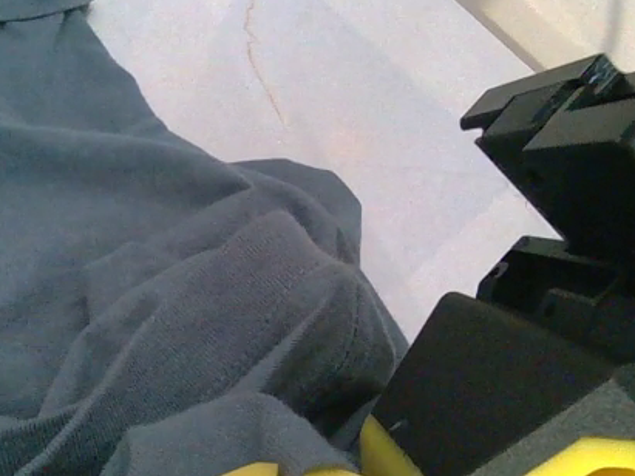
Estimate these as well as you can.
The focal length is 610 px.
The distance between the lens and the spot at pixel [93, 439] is 5.4 inches.
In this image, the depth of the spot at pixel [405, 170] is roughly 15.4 inches.
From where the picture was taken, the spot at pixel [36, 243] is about 7.6 inches away.
